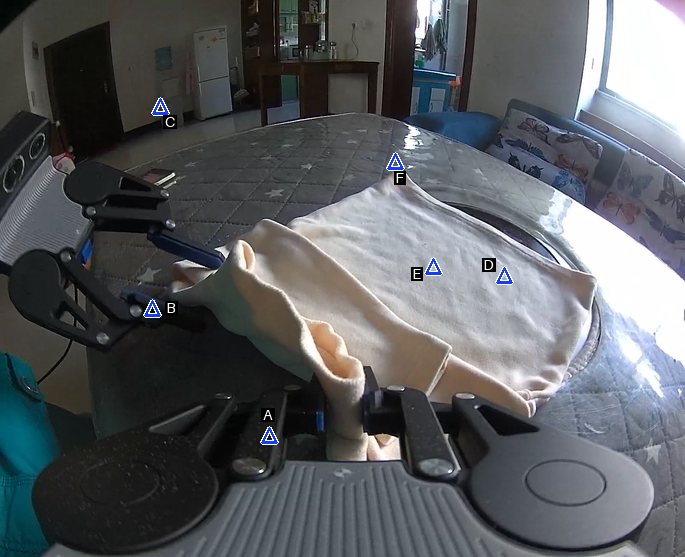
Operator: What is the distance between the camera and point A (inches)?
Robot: 2.7 inches
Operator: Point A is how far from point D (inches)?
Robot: 11.0 inches
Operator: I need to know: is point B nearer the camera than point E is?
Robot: yes
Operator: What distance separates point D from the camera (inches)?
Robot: 11.0 inches
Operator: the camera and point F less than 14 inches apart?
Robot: no
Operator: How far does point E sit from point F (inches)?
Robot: 10.9 inches
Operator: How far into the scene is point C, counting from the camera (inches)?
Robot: 133.8 inches
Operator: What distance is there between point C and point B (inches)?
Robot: 192.2 inches
